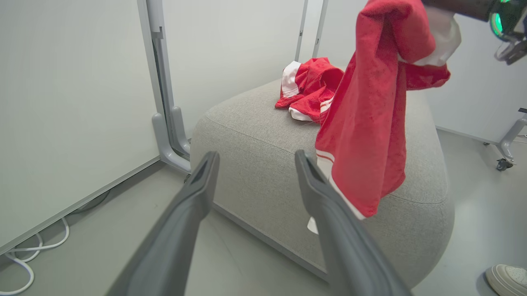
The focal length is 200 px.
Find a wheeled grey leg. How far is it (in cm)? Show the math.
Location: (171, 157)
Opposite edges: (151, 120), (180, 170)
Span in the image = sqrt((180 - 151)**2 + (170 - 120)**2) = 58 px
Real span ~ 20.0 cm
Distance from the camera = focal length * real span / span in the image = 200 * 20.0 / 58 = 69.0 cm
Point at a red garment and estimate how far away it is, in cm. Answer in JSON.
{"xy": [311, 78], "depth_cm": 42.3}
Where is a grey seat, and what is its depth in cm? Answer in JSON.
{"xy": [246, 130], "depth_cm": 42.5}
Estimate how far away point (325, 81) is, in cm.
42.8
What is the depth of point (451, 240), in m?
0.599
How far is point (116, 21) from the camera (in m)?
0.487
